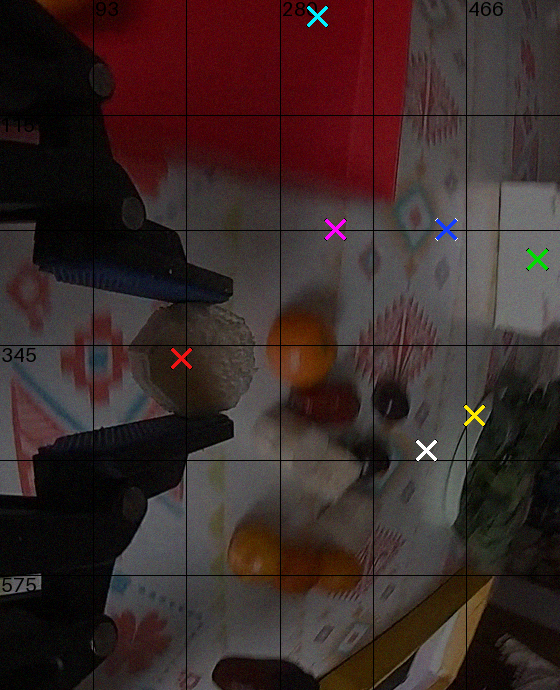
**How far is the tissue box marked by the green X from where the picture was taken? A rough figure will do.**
I'd estimate 0.36 m.

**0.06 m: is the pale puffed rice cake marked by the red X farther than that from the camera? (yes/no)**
yes

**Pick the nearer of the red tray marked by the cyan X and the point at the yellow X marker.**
Closer: the red tray marked by the cyan X

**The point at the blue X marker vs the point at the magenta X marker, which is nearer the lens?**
the point at the magenta X marker

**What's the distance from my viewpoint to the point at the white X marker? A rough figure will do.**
0.37 m from the camera.

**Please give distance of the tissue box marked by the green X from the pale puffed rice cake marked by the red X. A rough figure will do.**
Around 0.36 m, point to point.

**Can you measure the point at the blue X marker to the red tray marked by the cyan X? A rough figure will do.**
Straight line: 0.19 m.

